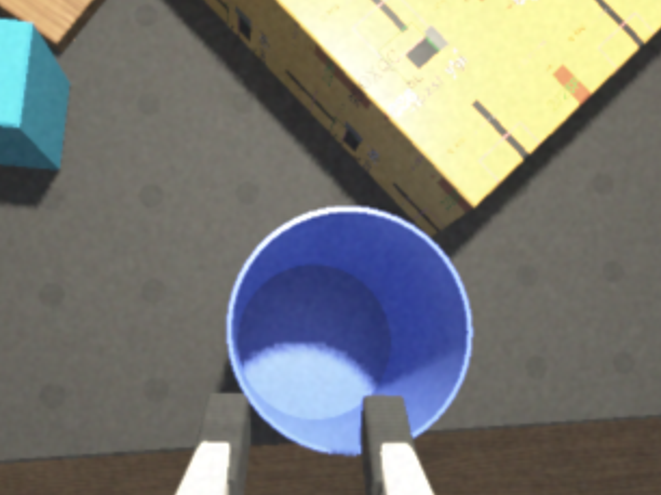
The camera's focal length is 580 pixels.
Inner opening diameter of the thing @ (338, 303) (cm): 7.3
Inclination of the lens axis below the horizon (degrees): 76
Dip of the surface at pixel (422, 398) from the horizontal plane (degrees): 90
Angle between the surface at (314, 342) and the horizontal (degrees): 0
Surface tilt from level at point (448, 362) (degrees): 90
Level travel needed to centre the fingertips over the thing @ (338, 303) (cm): 3.0
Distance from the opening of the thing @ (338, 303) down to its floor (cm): 9.4
